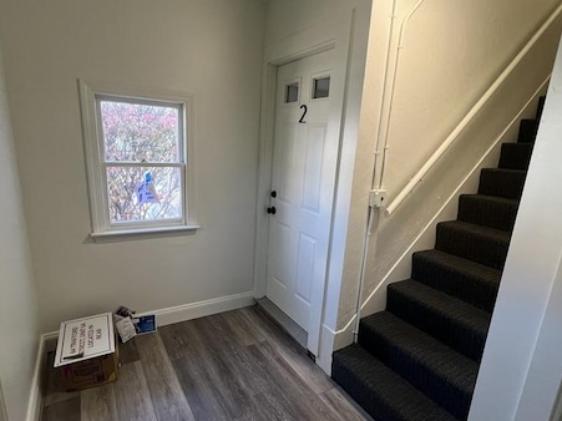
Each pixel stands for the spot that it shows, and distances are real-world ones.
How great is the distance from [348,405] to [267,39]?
2649 mm

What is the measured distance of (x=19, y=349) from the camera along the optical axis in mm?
1439

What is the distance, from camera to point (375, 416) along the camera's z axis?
5.66 ft

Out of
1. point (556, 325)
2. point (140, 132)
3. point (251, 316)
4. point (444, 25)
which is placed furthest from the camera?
point (251, 316)

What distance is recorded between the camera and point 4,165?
1.55 metres

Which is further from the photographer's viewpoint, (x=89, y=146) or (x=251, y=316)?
(x=251, y=316)

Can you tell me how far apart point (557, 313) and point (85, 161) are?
2.54m

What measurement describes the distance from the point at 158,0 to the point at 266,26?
0.79 metres

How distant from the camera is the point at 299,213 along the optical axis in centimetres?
236

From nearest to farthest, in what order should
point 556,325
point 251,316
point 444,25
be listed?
1. point 556,325
2. point 444,25
3. point 251,316

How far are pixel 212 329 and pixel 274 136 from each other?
1.68 metres

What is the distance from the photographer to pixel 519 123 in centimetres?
257

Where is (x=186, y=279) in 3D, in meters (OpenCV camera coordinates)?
(-0.80, 0.58, 2.59)

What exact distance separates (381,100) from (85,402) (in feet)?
7.98

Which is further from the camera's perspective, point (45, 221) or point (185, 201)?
point (185, 201)

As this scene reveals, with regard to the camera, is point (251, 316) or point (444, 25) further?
point (251, 316)

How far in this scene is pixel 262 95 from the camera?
8.52 feet

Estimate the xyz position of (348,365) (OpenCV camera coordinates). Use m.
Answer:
(0.41, 0.97, 1.91)

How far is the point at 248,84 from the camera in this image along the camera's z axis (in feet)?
8.36

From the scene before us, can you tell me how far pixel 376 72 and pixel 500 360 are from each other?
147 centimetres

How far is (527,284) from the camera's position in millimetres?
1148

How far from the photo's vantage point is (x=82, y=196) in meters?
2.10

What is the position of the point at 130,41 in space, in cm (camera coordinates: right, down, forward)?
(-99, -110, 209)
